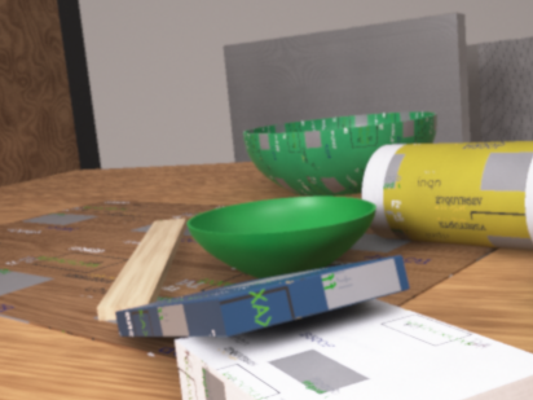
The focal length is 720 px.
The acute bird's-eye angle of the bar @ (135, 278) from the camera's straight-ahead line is 1 deg.
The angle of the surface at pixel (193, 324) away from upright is 0 deg.
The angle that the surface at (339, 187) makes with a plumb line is 54 deg.
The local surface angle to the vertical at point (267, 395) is 90 deg.
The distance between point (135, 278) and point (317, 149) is 28 cm.
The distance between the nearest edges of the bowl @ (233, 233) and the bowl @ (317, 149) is 18 cm.
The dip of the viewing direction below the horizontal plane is 9 deg.
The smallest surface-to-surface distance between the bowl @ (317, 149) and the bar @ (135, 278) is 12 cm.
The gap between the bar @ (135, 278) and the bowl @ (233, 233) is 3 cm.
